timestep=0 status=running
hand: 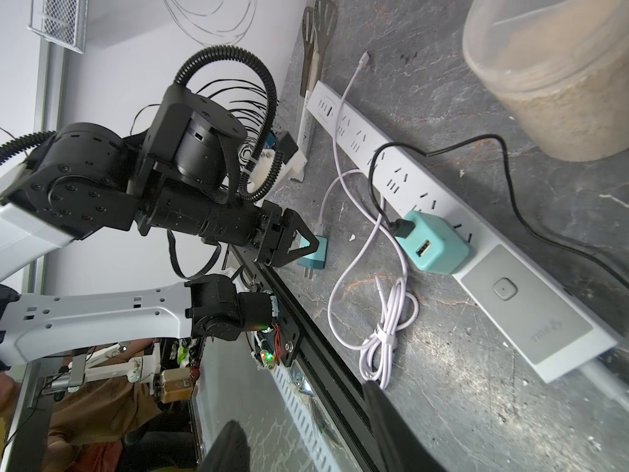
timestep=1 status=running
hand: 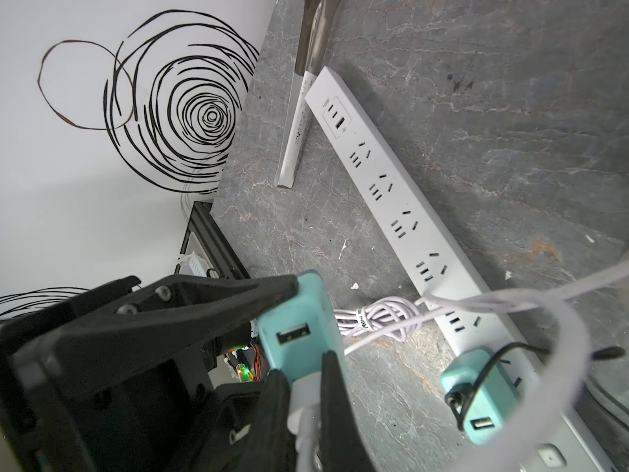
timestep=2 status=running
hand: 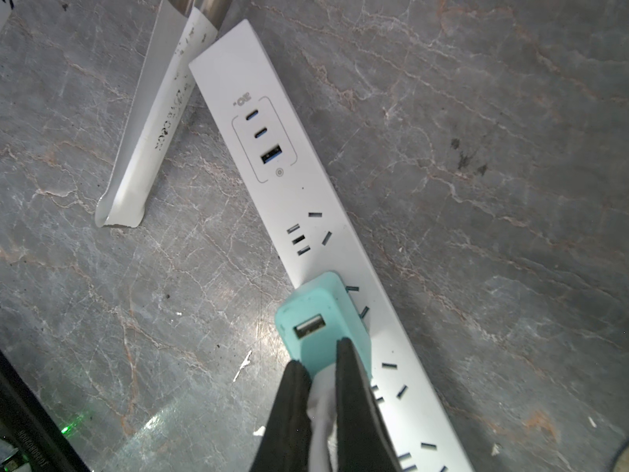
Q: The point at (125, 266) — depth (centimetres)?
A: The point at (125, 266) sits about 19.2 centimeters away.
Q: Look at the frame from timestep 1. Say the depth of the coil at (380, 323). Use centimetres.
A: The coil at (380, 323) sits about 28.8 centimeters away.
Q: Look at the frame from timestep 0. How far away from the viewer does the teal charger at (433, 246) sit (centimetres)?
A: 19.8 centimeters or so.
